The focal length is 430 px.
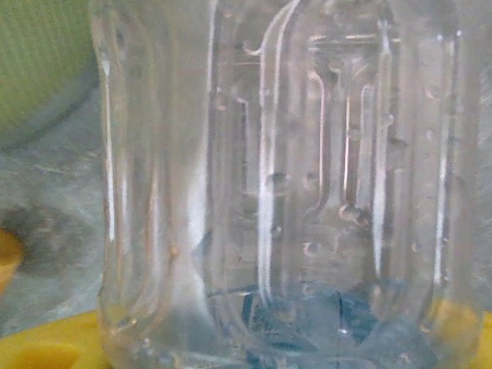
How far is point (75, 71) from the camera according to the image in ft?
0.563

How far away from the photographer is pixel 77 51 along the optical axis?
163 mm

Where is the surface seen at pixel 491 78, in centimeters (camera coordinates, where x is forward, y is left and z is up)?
(15.1, -9.3, 4.0)

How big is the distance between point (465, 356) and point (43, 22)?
147 millimetres

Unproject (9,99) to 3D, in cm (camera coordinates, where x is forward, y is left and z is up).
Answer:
(15.8, 8.3, 3.0)

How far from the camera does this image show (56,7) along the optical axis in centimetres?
14.0

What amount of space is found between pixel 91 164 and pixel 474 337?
163 mm

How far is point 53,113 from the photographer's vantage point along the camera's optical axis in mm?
186

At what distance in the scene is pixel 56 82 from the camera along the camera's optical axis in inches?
6.60

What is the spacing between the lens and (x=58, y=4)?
14.0 cm

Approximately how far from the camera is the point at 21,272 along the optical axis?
0.656 feet

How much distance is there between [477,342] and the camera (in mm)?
70

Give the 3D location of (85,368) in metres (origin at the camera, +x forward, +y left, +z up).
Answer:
(0.069, 0.024, -0.028)

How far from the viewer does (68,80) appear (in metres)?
0.172
